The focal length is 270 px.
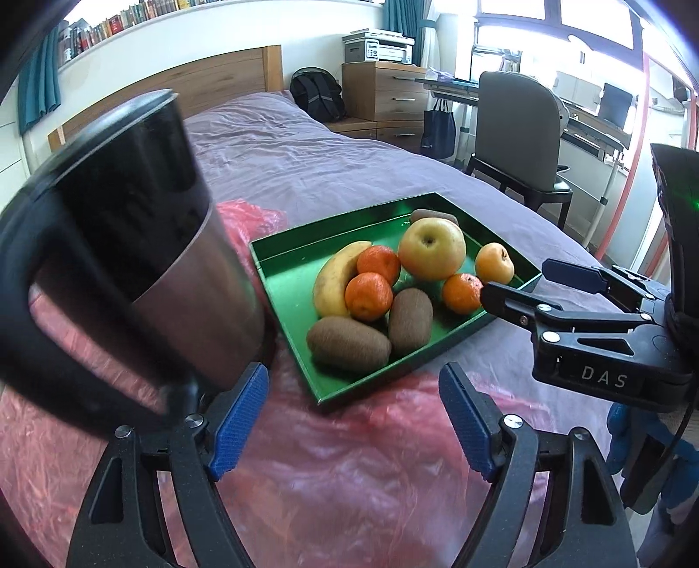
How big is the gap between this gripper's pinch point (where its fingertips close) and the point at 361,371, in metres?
0.088

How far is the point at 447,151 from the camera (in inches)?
60.21

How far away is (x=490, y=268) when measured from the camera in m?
0.277

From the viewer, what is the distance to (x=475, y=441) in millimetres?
71

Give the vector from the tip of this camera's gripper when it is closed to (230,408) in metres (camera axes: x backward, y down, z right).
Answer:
(0.052, 0.004, -0.040)

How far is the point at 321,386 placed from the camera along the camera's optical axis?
0.218 meters

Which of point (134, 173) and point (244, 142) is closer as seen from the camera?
point (134, 173)

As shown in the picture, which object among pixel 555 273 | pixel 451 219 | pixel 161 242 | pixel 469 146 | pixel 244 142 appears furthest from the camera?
pixel 469 146

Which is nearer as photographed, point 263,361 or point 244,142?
point 263,361

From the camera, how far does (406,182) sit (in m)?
0.480

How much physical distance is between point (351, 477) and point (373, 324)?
0.465 ft

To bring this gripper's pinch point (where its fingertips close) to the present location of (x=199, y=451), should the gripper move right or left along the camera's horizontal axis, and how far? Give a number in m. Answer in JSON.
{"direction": "left", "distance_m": 0.044}

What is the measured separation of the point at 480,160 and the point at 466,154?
77.1 centimetres

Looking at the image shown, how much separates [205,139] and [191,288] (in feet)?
3.635

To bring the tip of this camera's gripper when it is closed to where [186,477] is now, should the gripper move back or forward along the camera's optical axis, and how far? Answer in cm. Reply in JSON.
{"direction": "back", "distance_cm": 8.3}

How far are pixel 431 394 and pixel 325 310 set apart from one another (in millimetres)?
122

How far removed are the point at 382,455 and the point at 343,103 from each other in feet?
6.085

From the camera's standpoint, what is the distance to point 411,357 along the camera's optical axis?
206 mm

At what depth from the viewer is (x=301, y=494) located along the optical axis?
14.4cm

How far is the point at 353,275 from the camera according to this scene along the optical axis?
0.931ft

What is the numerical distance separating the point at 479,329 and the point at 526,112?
38.95 inches

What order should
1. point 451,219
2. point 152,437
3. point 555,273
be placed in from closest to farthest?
point 152,437
point 555,273
point 451,219

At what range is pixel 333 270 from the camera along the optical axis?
0.894 ft

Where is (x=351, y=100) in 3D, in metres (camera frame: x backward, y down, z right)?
(-1.483, -1.326, 0.007)

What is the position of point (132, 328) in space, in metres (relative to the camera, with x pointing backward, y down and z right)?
(-0.100, 0.016, -0.108)

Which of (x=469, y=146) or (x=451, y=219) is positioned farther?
(x=469, y=146)

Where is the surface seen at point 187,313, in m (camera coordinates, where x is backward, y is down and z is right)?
(-0.135, 0.010, -0.094)
